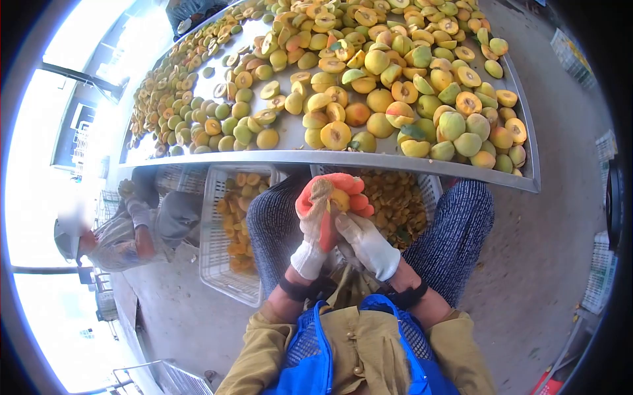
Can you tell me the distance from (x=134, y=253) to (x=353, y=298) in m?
0.802

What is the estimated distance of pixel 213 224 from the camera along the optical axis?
31.79 inches

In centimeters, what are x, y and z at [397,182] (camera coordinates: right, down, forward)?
(31.2, -8.1, 71.0)

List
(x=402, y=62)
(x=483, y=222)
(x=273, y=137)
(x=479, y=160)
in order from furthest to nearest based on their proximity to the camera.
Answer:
1. (x=273, y=137)
2. (x=402, y=62)
3. (x=479, y=160)
4. (x=483, y=222)

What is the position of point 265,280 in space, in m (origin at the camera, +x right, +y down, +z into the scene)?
(-0.121, 0.186, 0.465)

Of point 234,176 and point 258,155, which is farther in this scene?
point 234,176

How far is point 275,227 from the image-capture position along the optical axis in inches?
16.67

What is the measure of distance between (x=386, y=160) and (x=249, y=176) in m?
0.618

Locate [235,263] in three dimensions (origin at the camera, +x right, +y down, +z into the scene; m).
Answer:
(-0.383, 0.289, 0.903)

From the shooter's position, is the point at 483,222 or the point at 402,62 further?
the point at 402,62

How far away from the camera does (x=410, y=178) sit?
27.65 inches

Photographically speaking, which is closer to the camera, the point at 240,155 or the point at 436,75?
the point at 436,75

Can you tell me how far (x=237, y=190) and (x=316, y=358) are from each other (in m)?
0.818

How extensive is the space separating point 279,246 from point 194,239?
979 millimetres

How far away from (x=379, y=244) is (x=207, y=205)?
28.72 inches

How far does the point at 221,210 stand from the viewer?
0.829 meters

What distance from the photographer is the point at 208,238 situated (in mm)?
782

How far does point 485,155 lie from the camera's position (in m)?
0.281

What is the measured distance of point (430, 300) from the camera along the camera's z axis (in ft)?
0.902

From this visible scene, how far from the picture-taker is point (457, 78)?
0.310m

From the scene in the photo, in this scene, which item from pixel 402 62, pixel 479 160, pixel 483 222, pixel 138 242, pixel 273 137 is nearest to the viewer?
pixel 483 222

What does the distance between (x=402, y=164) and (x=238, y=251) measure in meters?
0.808

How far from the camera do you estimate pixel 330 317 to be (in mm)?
305
